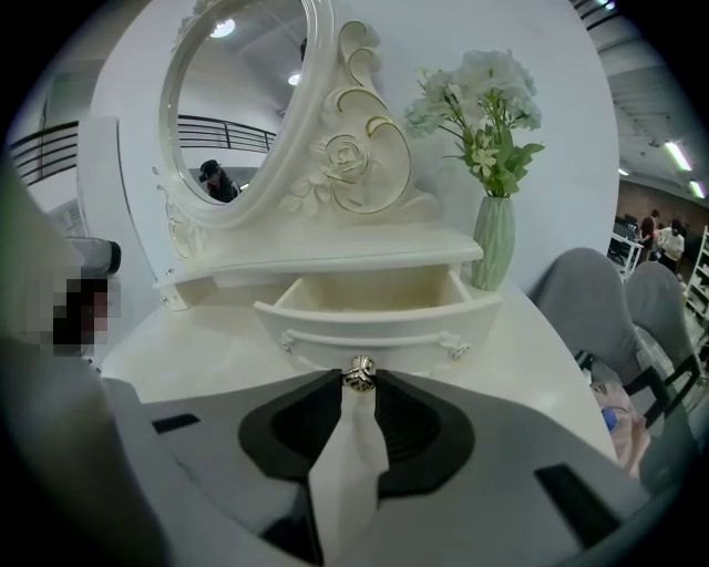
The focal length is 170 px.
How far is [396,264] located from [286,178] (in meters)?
0.226

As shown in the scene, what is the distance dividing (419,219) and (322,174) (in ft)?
0.502

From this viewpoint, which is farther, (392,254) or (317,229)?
(317,229)

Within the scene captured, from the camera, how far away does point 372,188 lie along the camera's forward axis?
0.694 ft

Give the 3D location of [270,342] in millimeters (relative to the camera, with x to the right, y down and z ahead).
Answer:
(-114, 74, 202)

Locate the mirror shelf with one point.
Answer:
(332, 264)

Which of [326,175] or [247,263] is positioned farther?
[326,175]

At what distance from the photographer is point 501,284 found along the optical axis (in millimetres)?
215

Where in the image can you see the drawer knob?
(358, 373)

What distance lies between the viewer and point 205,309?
0.987ft

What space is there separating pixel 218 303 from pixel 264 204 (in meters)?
0.238

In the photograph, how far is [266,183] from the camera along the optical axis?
8.83 inches

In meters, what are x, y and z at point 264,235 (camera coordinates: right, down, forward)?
(-0.177, -0.098, 0.289)

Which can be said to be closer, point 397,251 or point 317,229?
point 397,251

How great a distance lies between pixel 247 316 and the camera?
257 mm

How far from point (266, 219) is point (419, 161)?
0.867ft

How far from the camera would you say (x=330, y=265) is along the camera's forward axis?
13.9cm

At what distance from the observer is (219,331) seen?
23.5 cm

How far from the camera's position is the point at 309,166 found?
0.695ft
